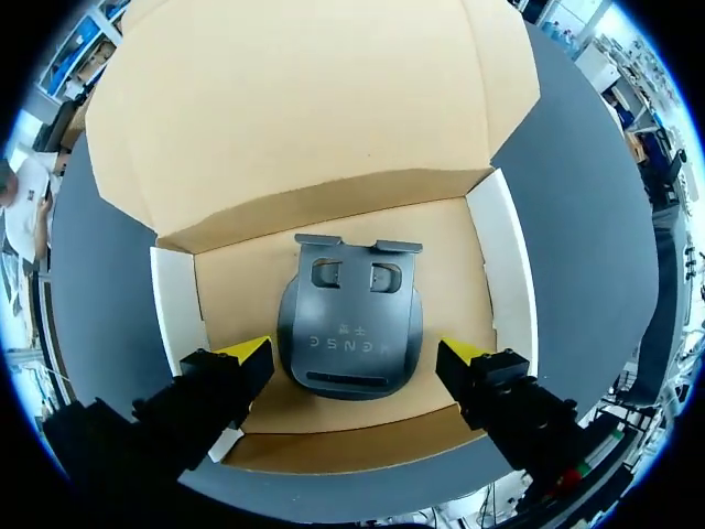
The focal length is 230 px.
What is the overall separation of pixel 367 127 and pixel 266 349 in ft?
0.361

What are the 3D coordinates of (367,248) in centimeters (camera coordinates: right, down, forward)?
(0.6, -0.5, 11.3)

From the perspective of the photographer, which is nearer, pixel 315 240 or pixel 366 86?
pixel 366 86

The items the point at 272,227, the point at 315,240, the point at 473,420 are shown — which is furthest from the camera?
the point at 272,227

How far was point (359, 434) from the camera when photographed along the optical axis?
11.4 cm

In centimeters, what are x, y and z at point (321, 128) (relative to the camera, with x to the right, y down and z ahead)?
(-1.4, -5.4, 8.5)

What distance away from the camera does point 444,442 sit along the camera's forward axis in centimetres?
8.9

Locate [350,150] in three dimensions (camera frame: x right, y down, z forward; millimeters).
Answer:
(-2, -46, 92)

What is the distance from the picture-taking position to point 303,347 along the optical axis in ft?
0.356

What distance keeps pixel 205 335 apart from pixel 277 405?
6.6 cm

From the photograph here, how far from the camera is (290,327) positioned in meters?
0.121

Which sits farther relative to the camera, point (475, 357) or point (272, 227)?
point (272, 227)

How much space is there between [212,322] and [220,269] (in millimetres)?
36

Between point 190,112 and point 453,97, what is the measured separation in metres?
0.118

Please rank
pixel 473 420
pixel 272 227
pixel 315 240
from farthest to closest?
1. pixel 272 227
2. pixel 315 240
3. pixel 473 420

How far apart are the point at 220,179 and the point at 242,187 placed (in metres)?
0.012

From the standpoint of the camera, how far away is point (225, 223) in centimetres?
10.9

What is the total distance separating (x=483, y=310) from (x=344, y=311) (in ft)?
0.282

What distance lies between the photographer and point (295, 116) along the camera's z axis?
8.0 cm

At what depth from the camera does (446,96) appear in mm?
80

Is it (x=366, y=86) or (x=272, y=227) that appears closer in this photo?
(x=366, y=86)

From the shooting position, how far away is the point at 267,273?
0.430 ft

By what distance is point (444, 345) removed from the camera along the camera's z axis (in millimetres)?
97
